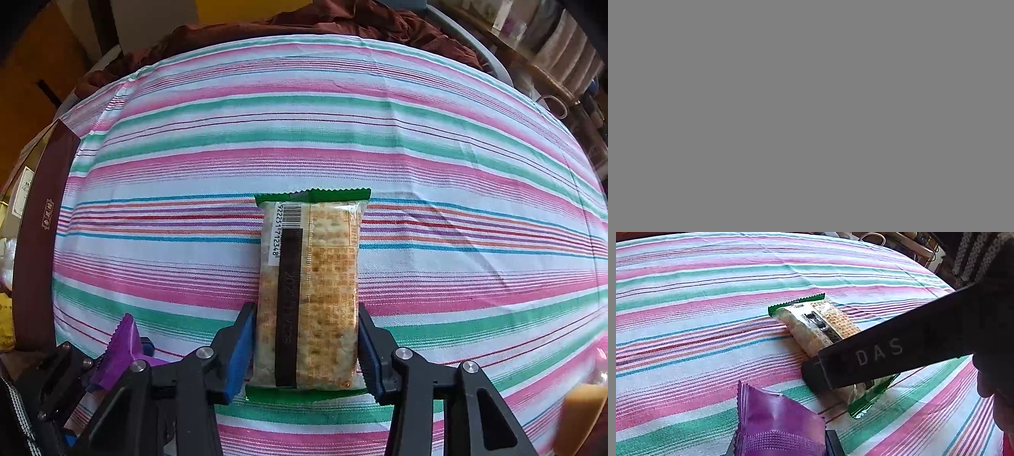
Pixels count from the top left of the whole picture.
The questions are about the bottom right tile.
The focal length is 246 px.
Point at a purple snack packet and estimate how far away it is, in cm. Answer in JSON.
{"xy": [780, 444], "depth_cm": 9.4}
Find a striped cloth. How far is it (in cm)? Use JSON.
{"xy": [630, 340], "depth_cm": 15.2}
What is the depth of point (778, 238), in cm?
39.4
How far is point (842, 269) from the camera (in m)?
0.36
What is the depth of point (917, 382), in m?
0.20
